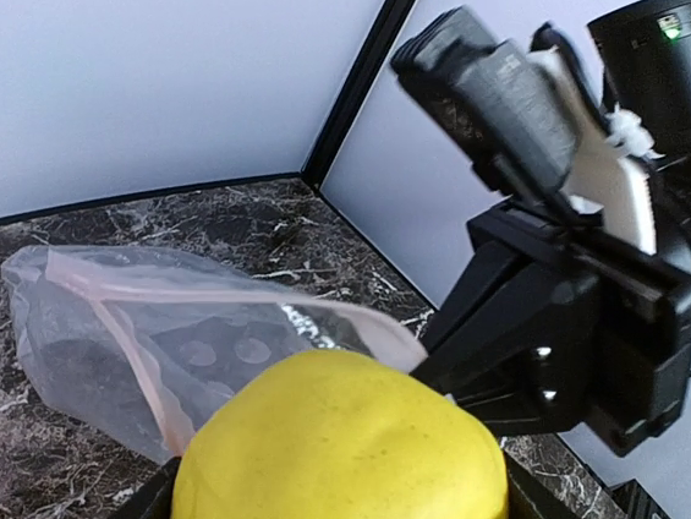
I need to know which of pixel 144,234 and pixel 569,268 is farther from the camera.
Pixel 144,234 is the farther one.
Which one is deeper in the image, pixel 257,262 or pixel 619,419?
The more distant is pixel 257,262.
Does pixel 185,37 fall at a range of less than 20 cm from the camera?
no
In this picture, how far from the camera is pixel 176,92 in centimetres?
Roughly 43.3 cm from the viewpoint.
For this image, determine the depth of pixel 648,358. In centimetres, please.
It's about 9.8 cm away.
